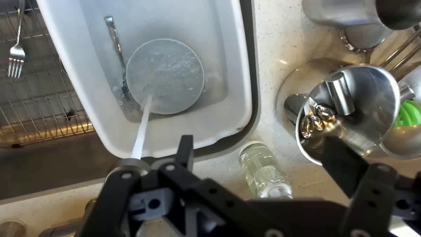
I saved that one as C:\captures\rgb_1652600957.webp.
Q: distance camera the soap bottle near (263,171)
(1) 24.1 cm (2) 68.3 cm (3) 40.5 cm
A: 3
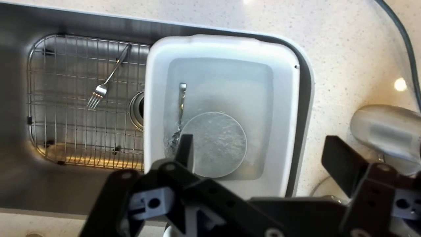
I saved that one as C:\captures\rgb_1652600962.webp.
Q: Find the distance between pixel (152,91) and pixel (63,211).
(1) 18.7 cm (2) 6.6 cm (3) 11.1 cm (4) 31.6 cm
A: 4
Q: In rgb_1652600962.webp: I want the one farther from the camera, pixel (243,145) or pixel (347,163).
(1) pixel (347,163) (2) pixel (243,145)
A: 2
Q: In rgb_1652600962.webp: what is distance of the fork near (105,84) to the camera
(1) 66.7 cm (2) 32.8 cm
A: 1
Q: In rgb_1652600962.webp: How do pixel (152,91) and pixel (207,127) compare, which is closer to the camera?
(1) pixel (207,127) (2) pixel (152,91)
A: 2
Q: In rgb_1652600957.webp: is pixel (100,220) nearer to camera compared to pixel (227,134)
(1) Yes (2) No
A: 1
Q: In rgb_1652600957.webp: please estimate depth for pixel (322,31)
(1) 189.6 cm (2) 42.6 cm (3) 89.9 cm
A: 2
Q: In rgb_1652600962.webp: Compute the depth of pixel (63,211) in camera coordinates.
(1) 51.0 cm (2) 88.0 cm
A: 1
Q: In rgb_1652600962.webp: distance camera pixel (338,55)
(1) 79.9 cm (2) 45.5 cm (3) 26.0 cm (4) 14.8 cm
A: 2
